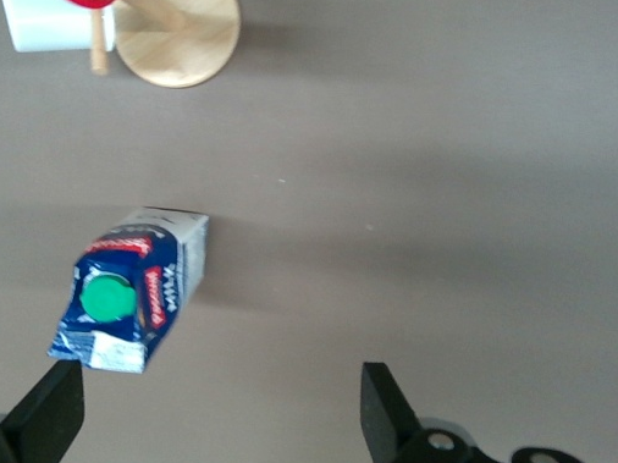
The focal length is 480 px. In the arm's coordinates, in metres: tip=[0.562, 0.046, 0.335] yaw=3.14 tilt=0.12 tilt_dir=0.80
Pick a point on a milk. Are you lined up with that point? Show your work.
Milk: pixel (132, 292)
Spot straight below the gripper: (268, 214)
Offset right in the picture ≈ -0.084 m
Offset up in the picture ≈ -0.019 m
Picture right, in the arm's axes = (cos(yaw), sin(yaw)) = (cos(3.14), sin(3.14)) = (-1.000, 0.002)
Picture up, in the arm's axes = (-sin(yaw), cos(yaw)) = (-0.002, -1.000)
Move = offset right × picture right + offset up × picture up = -0.084 × (-1.000, 0.002) + (-0.019) × (-0.002, -1.000) = (0.084, 0.019) m
Goal = tip + move = (0.562, 0.046) + (0.084, 0.019) = (0.646, 0.065) m
Distance to move = √(0.084² + 0.019²) = 0.086 m
Lined up (within 0.02 m)? 0.086 ≥ 0.02, so no
